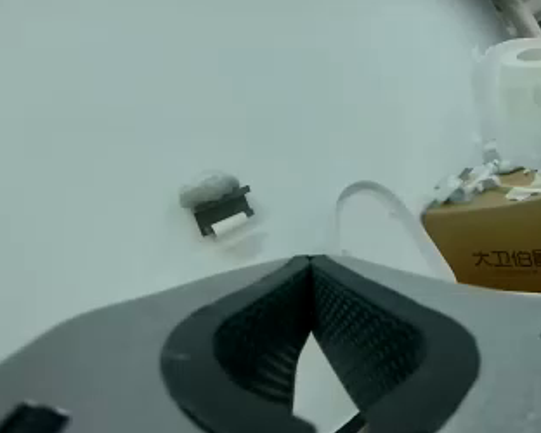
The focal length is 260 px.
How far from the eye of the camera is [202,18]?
785 millimetres

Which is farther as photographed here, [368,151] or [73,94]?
[368,151]

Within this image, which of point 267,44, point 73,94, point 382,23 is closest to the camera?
point 73,94

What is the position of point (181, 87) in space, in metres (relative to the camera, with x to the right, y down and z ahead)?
(-0.310, -0.408, 0.778)

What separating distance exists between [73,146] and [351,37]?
1269 millimetres

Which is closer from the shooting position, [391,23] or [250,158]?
[250,158]

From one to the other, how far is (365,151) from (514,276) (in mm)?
790

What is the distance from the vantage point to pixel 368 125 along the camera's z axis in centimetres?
105.6

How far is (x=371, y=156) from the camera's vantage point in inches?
41.62

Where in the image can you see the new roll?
[521, 92]

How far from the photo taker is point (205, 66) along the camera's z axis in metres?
0.802

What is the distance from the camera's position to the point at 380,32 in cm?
113.2

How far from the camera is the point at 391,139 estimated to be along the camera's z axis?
110.9cm

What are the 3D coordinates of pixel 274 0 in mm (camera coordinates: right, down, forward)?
(-9, -943, 892)

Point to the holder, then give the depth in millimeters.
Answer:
(219,206), 807 millimeters

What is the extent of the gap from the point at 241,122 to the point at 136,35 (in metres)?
0.488

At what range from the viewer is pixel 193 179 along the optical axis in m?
0.808

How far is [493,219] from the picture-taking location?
77.2cm

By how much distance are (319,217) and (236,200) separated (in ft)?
1.045
